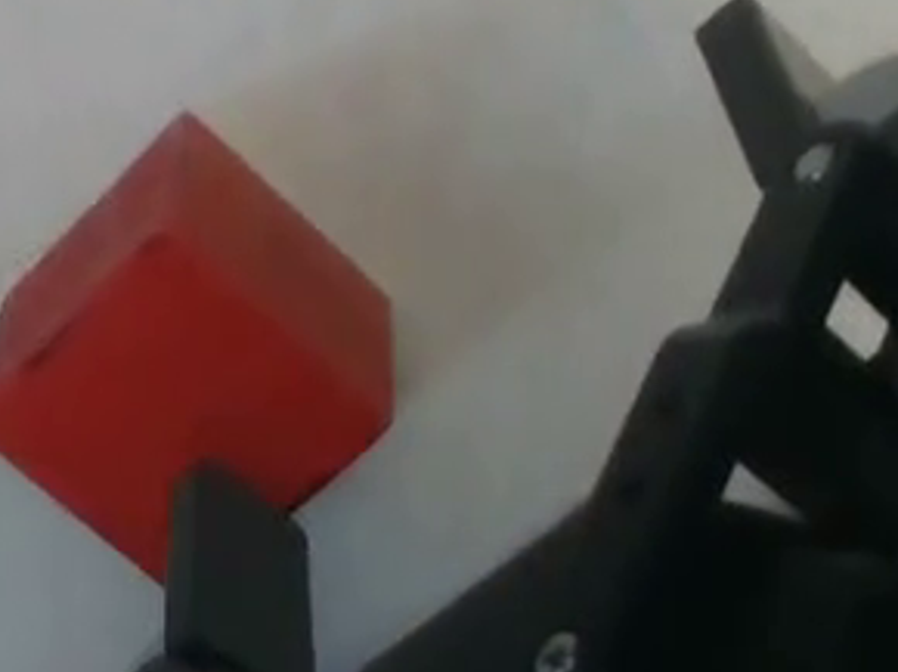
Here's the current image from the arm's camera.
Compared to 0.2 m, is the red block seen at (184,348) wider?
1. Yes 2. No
2

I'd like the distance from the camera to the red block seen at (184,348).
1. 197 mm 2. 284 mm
2

